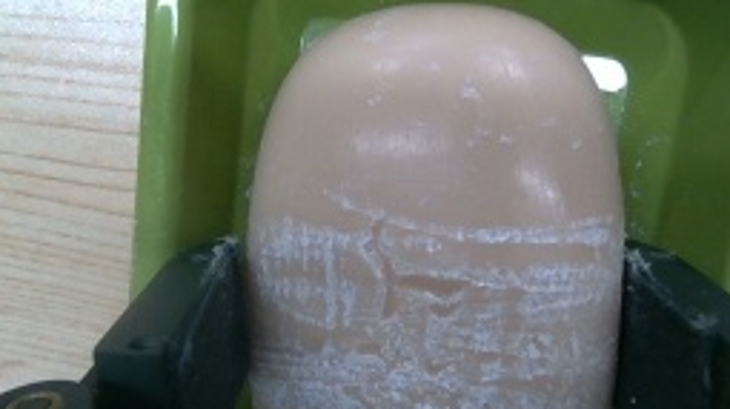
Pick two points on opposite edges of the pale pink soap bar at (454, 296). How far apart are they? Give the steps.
Actual span ≈ 4.8 cm
Opposite edges: (250, 296), (619, 296)
Span in pixels = 619 − 250 = 369 px
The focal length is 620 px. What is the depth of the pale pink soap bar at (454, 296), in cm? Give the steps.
Distance from the camera = focal length × actual span ÷ span in pixels = 620 × 4.8 ÷ 369 = 8.1 cm
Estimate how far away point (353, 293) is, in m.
0.077
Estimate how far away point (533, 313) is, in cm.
7.7
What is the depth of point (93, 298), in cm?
12.4
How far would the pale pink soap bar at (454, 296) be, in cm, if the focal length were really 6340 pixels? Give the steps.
Distance from the camera = focal length × actual span ÷ span in pixels = 6340 × 4.8 ÷ 369 = 82.5 cm
